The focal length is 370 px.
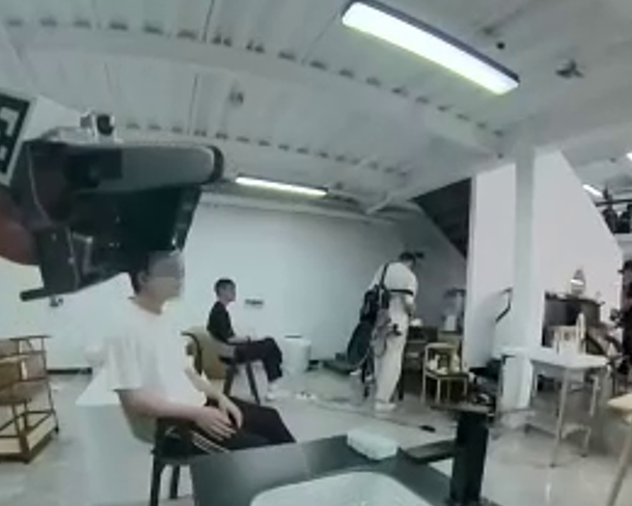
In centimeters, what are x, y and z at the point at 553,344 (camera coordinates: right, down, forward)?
(231.1, 79.9, 301.7)

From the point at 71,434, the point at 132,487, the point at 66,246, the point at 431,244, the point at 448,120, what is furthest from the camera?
the point at 431,244

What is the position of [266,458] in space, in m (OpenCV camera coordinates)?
(-0.121, 0.437, 0.707)

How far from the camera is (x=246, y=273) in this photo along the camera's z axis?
18.560ft

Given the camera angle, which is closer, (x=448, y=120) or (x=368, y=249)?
(x=448, y=120)

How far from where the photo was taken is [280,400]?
379.5 centimetres

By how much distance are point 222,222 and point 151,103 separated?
94.26 inches

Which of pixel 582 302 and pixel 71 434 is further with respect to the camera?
pixel 582 302

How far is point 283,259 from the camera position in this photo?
5.852 meters

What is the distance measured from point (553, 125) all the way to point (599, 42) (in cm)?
104.7

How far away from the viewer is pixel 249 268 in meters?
5.672

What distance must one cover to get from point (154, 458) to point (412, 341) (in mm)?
3246

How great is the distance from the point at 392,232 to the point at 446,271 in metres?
1.170

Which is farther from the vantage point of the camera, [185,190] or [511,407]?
[511,407]

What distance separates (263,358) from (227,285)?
2.820ft

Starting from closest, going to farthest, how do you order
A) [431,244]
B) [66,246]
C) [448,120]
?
[66,246] < [448,120] < [431,244]

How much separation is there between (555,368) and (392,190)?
3.575 m

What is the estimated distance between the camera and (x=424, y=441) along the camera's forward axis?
2.554m

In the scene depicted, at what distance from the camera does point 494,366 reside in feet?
12.060

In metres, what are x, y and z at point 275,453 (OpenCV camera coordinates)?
(-0.102, 0.442, 0.735)

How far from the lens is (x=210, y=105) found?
3551 millimetres

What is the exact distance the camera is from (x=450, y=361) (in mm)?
3700

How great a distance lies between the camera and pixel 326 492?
0.612 metres
